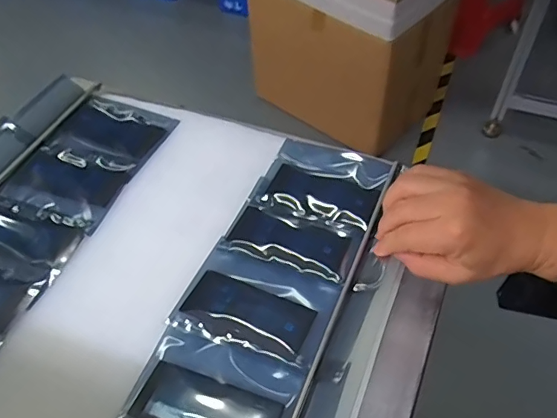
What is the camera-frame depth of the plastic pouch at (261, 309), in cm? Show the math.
Edge pixels: (196, 280), (328, 319)
Actual size across the line of sight ≈ 11.1 cm
Size in the image = √((328 - 196)² + (319 - 280)²) = 138 px
Focal length ≈ 490 px
Distance from the camera = focal length × actual size / size in the image = 490 × 11.1 / 138 = 39.4 cm
